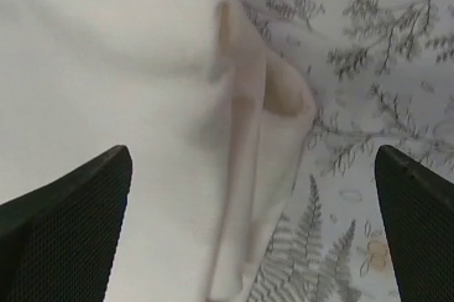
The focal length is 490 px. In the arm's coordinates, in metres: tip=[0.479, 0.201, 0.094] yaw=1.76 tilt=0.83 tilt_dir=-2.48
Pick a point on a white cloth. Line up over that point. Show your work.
White cloth: pixel (37, 41)
Where the gripper would land: (331, 112)
Offset right in the image ≈ -0.138 m
Offset up in the image ≈ 0.030 m
Image right, in the arm's axes = (cos(yaw), sin(yaw)) = (cos(1.76), sin(1.76)) = (-0.188, 0.982)
Image up, in the arm's axes = (-sin(yaw), cos(yaw)) = (-0.982, -0.188)
Move = offset right × image right + offset up × image up = -0.138 × (-0.188, 0.982) + 0.030 × (-0.982, -0.188) = (-0.004, -0.141) m
Target = tip + move = (0.479, 0.201) + (-0.004, -0.141) = (0.475, 0.060) m
Distance to move = √((-0.004)² + (-0.141)²) = 0.141 m
Lined up already (within 0.02 m)? 0.141 ≥ 0.02, so no
